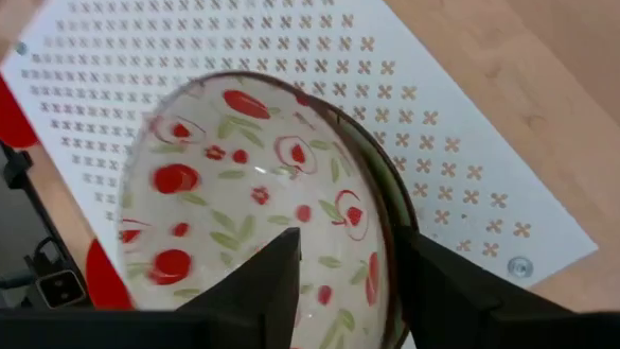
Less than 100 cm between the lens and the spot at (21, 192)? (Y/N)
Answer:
Y
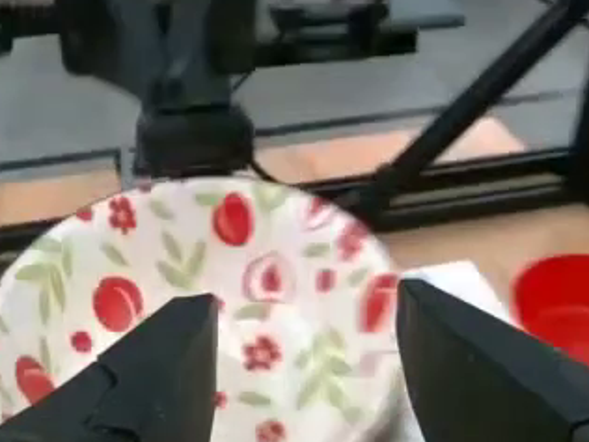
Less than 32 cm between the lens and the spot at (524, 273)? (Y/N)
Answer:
N
